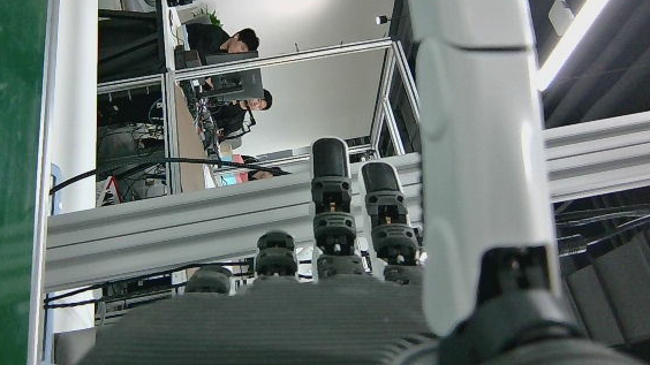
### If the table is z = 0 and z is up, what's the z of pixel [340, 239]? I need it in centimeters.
16.3 cm.

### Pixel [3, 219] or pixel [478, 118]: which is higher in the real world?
Pixel [478, 118].

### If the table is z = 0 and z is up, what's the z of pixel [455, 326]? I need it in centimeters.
15.8 cm.

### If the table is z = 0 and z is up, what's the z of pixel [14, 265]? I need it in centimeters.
0.0 cm.

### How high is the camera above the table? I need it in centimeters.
13.6 cm.

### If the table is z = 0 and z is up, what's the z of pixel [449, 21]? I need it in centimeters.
16.7 cm.

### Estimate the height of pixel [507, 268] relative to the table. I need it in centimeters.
16.5 cm.

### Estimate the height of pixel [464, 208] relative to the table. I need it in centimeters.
16.2 cm.

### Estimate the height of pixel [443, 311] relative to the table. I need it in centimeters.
15.8 cm.

